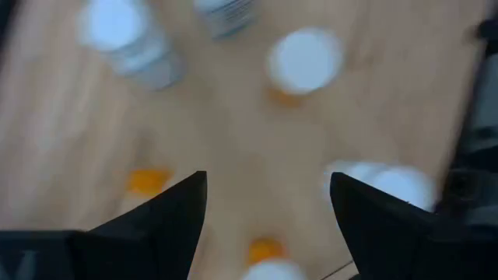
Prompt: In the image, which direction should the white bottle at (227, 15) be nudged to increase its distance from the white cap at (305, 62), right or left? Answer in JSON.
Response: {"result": "left"}

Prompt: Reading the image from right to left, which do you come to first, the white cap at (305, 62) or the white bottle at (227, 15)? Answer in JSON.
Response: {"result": "the white cap"}

